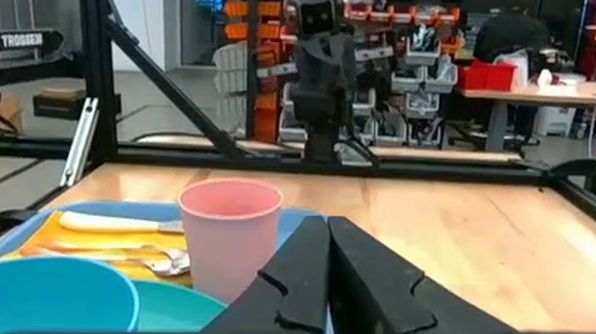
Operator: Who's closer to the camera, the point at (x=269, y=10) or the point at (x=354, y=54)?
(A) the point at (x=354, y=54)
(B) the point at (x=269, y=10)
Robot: A
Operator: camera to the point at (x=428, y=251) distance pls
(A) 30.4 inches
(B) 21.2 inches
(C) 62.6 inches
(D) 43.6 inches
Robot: B
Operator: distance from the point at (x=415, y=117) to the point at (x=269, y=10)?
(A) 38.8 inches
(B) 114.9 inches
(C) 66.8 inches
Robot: A
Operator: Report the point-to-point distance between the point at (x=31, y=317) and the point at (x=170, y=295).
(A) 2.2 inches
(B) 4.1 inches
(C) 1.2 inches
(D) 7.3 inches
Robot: B
